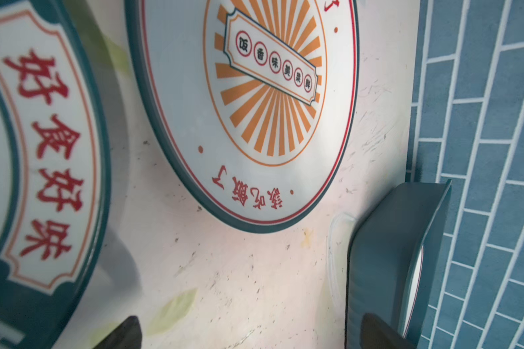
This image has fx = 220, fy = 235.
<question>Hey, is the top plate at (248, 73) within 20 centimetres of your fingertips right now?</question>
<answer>yes</answer>
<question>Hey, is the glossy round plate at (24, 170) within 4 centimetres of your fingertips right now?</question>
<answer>no</answer>
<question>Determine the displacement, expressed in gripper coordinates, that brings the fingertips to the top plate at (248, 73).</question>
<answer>0.1 centimetres to the right; 8.8 centimetres up; 8.2 centimetres forward</answer>
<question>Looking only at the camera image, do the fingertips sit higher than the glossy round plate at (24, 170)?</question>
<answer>no</answer>
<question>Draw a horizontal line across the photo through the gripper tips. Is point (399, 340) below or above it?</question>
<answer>below</answer>
